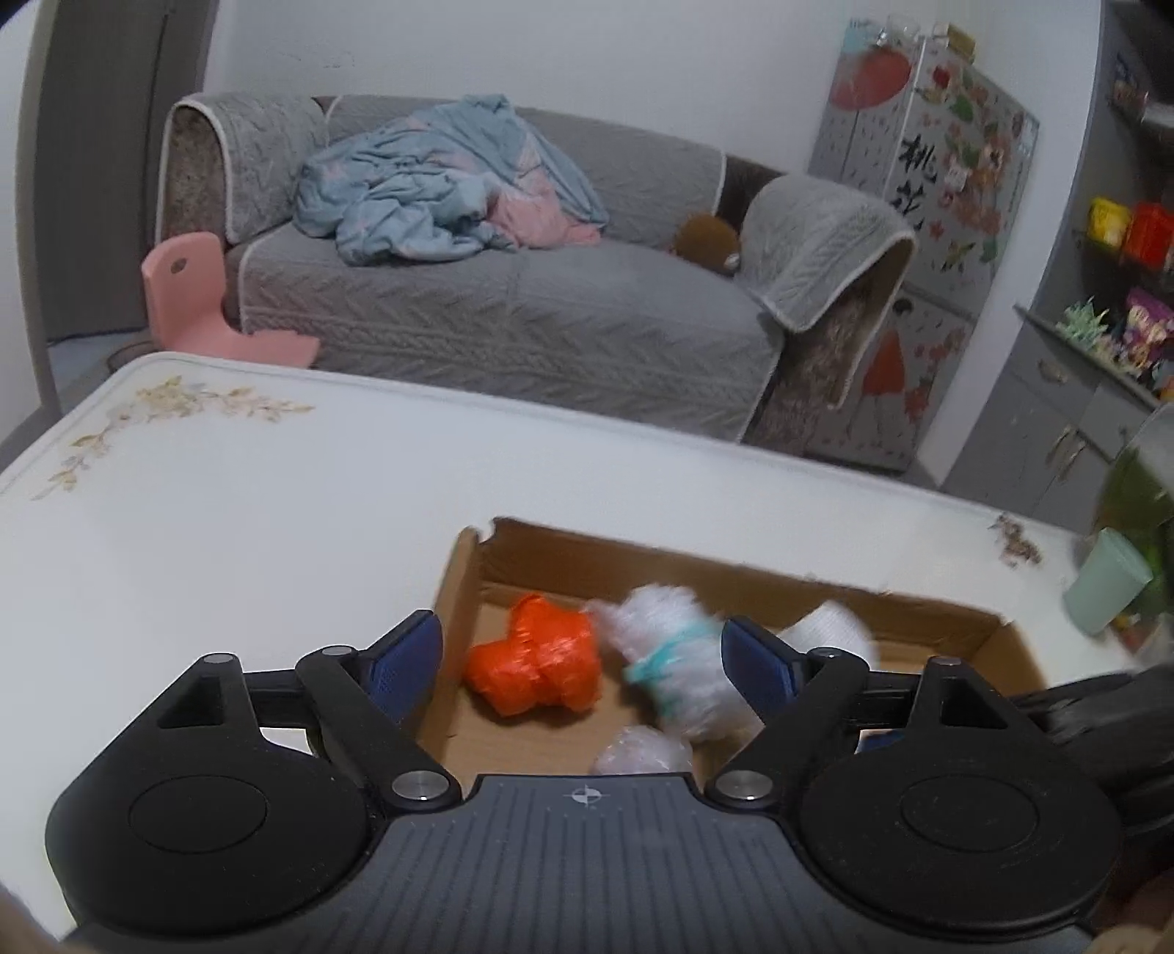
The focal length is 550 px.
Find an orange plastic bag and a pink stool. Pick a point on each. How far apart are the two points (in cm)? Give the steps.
Orange plastic bag: at (544, 660), depth ≈ 20.1 cm
Pink stool: at (185, 282), depth ≈ 72.5 cm
Gap across the image ≈ 82.3 cm
Depth gap = 72.5 - 20.1 = 52.4 cm
Distance = sqrt(gap across the image^2 + depth gap^2) = sqrt(82.3^2 + 52.4^2) = 97.6 cm
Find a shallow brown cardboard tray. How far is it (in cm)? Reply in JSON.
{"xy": [523, 558], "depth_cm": 24.3}
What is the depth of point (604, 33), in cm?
114.6
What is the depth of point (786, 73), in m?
1.212
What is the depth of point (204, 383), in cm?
35.3
